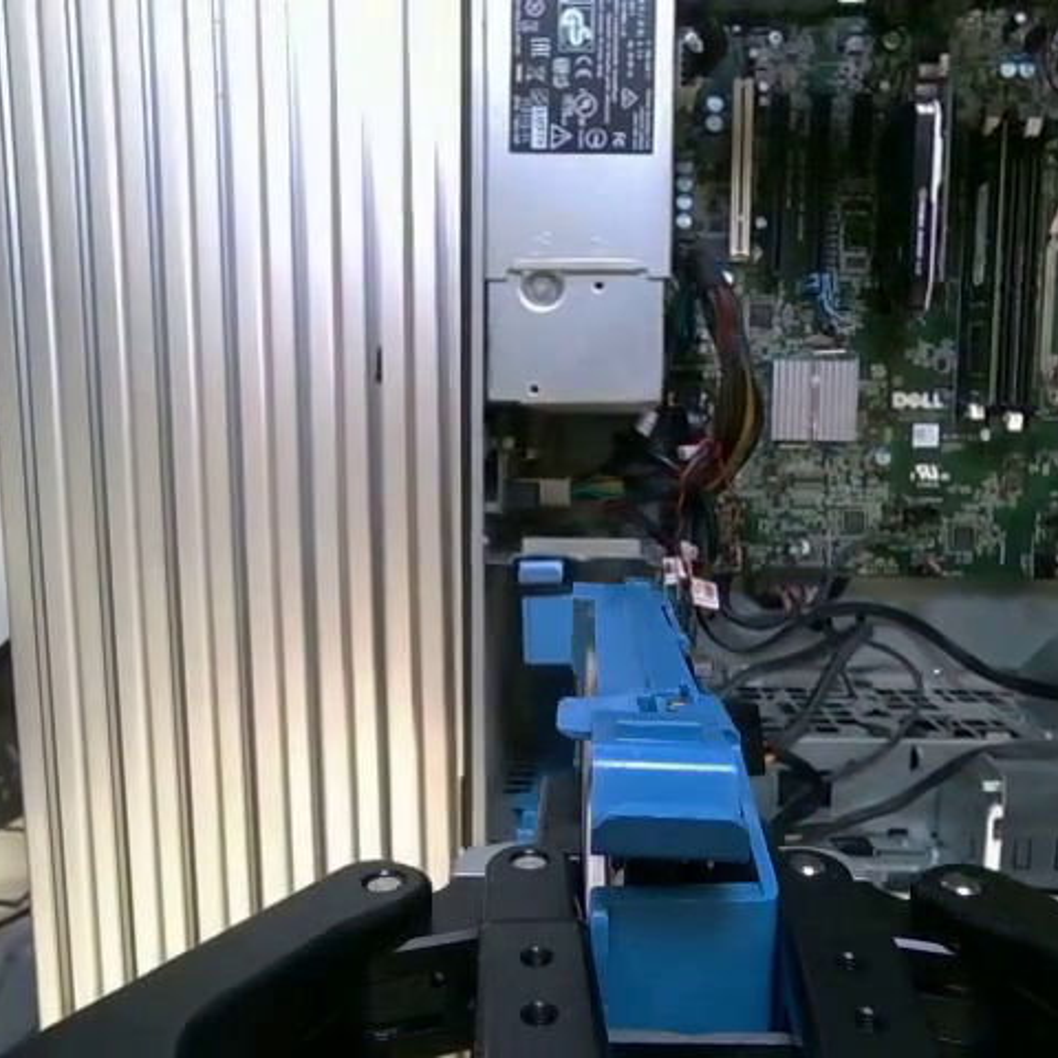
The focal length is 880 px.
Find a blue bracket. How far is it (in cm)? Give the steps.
Pixel: (684, 953)
Opposite edges: (588, 815), (747, 780)
Size in the image = √((747 - 588)² + (815 - 780)²) = 163 px
Physical size ≈ 2.0 cm
Distance from the camera = focal length × physical size / size in the image = 880 × 2.0 / 163 = 10.8 cm
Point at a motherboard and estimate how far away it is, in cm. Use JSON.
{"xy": [986, 225], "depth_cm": 44.3}
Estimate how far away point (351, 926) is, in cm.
9.8
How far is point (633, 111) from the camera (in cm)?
30.6
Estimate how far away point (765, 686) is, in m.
0.481
